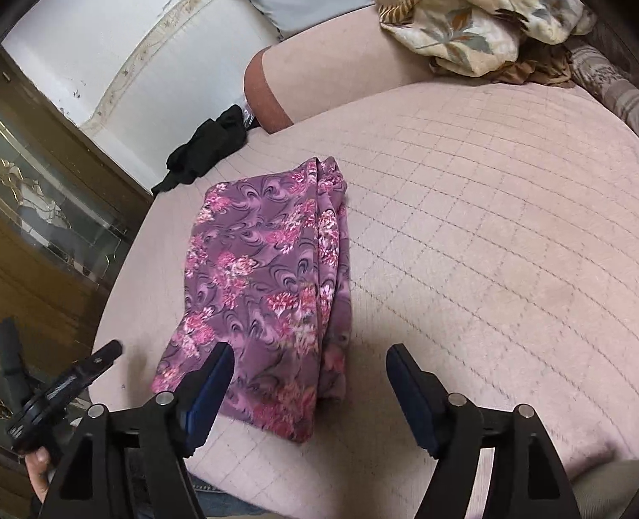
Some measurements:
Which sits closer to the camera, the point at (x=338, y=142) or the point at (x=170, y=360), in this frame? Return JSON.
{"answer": "point at (x=170, y=360)"}
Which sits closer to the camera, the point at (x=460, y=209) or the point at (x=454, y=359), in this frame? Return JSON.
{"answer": "point at (x=454, y=359)"}
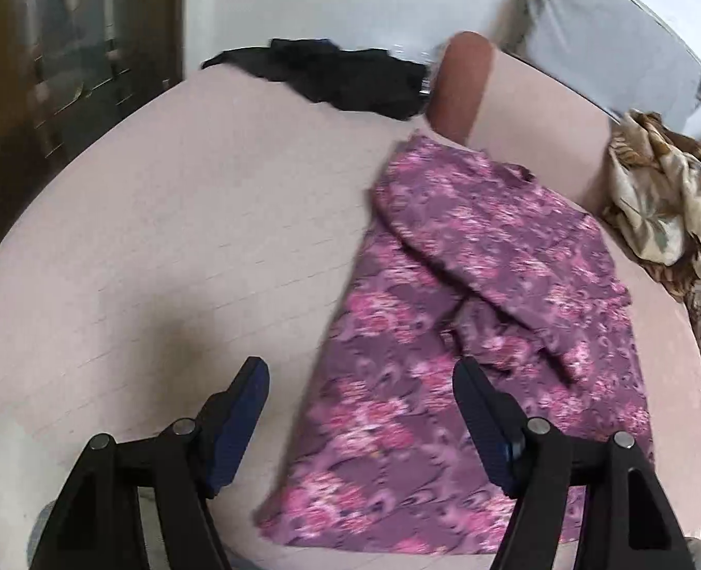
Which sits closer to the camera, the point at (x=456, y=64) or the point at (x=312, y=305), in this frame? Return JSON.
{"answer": "point at (x=312, y=305)"}
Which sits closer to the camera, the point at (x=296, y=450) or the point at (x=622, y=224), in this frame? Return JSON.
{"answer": "point at (x=296, y=450)"}
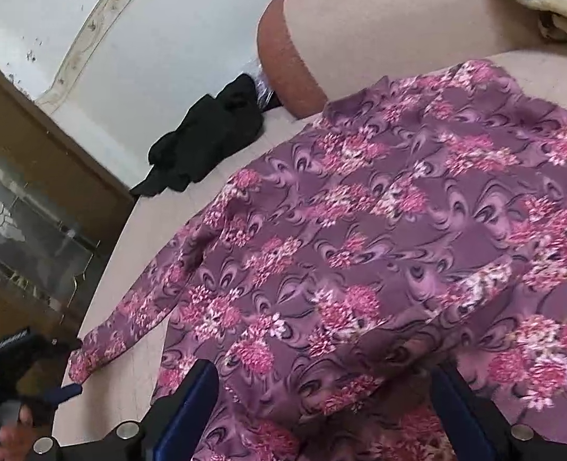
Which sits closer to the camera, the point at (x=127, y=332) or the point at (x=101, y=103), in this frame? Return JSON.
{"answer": "point at (x=127, y=332)"}
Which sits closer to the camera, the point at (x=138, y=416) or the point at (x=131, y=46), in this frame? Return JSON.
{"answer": "point at (x=138, y=416)"}
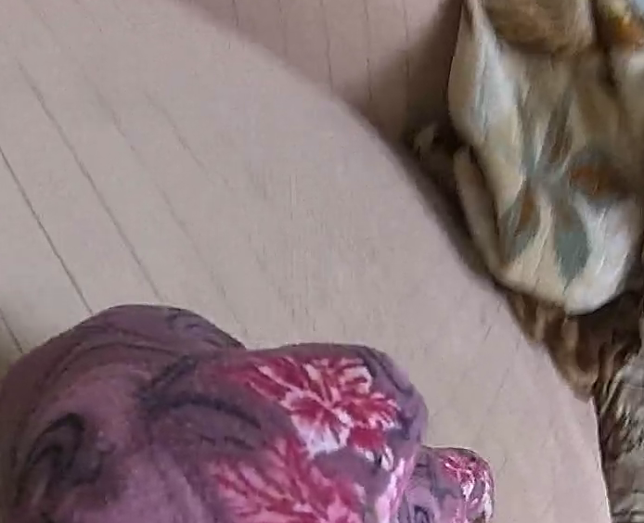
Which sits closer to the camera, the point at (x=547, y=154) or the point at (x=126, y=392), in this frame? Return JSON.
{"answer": "point at (x=126, y=392)"}
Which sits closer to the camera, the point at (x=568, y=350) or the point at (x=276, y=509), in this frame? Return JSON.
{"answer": "point at (x=276, y=509)"}
